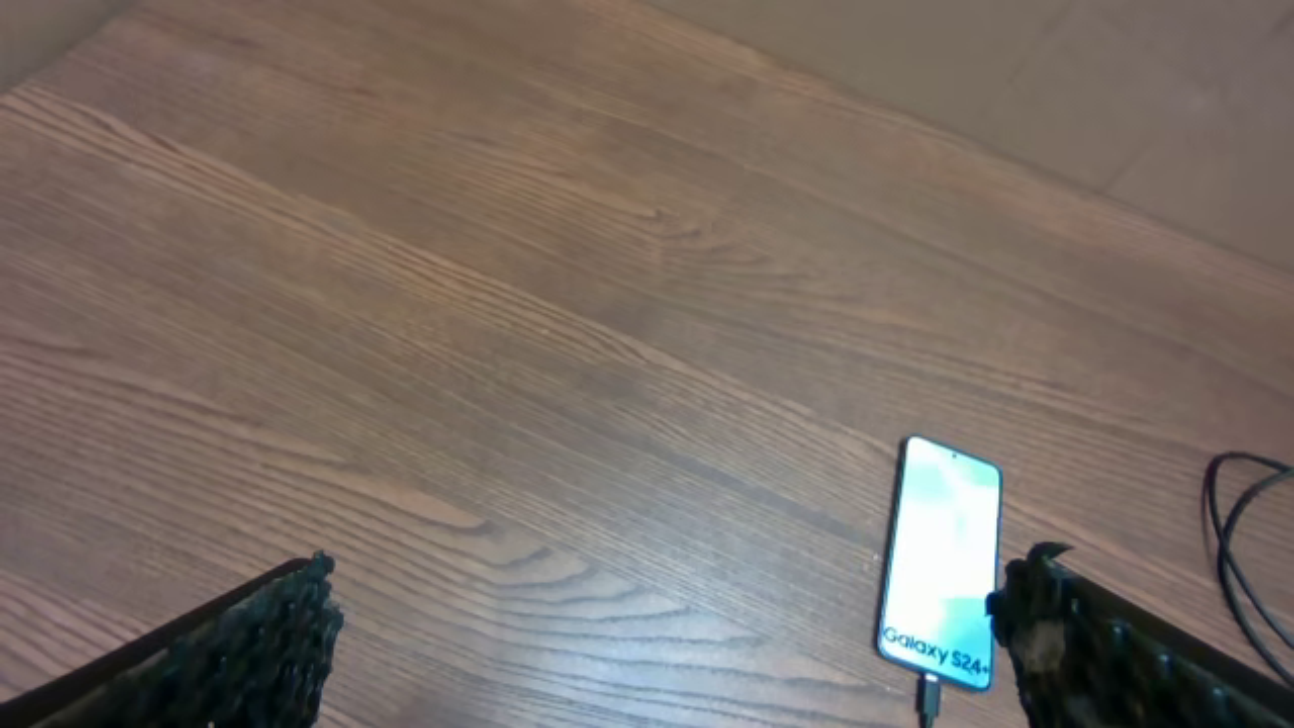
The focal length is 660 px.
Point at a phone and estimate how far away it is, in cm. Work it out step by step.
Location: (941, 569)
Edge pixels: (933, 674), (953, 450)
Size in the image = √((953 − 933)² + (674 − 450)²) = 225 px
Physical size ≈ 15.4 cm
Depth = focal length × physical size ÷ size in the image = 660 × 15.4 ÷ 225 = 45.2 cm
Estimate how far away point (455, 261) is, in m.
0.48
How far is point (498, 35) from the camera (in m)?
0.61
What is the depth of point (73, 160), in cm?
46.4
